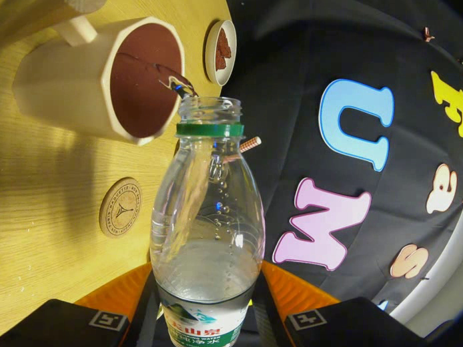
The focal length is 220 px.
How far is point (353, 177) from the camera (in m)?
0.596
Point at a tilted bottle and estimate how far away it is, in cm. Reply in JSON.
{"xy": [205, 217], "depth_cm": 9.2}
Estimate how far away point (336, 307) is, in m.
0.065
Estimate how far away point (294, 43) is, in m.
0.606
